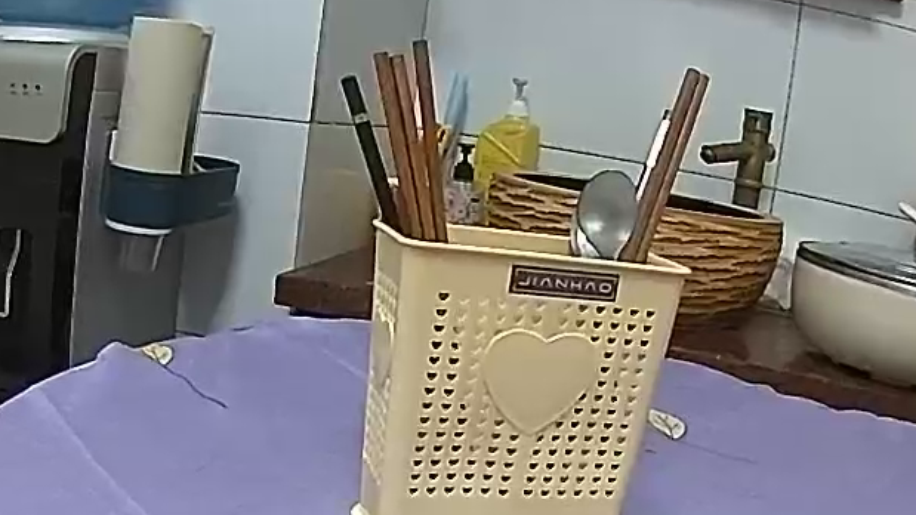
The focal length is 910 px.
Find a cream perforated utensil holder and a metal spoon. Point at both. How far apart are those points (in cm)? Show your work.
Cream perforated utensil holder: at (517, 358), depth ≈ 40.7 cm
Metal spoon: at (607, 204), depth ≈ 46.3 cm
Gap in the image plane ≈ 10.0 cm
Depth gap = 46.3 − 40.7 = 5.6 cm
Distance = √(gap in the image plane² + depth gap²) = √(10.0² + 5.6²) = 11.5 cm
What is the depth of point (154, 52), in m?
0.888
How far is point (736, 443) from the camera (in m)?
0.655
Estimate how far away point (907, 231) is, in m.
1.258
